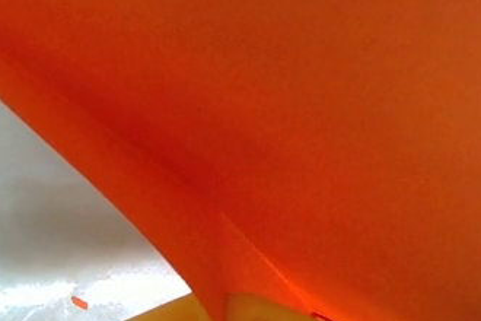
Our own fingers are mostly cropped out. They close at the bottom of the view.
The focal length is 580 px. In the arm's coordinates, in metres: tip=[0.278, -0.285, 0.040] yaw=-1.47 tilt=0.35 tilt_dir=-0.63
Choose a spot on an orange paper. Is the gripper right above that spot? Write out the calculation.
Orange paper: at (319, 78)
Where the gripper would land: (195, 248)
Offset right in the picture: about 0.012 m
Offset up in the picture: about 0.040 m
Picture right, in the arm's axes = (cos(yaw), sin(yaw)) = (cos(-1.47), sin(-1.47)) = (0.101, -0.995)
Picture up, in the arm's axes = (-sin(yaw), cos(yaw)) = (0.995, 0.101)
Move = offset right * picture right + offset up * picture up = 0.012 * (0.101, -0.995) + 0.040 * (0.995, 0.101) = (0.041, -0.008) m
Target = tip + move = (0.278, -0.285) + (0.041, -0.008) = (0.319, -0.293) m
Distance to move = sqrt(0.041^2 + (-0.008)^2) = 0.042 m
Lined up (within 0.02 m)? 0.042 >= 0.02, so no
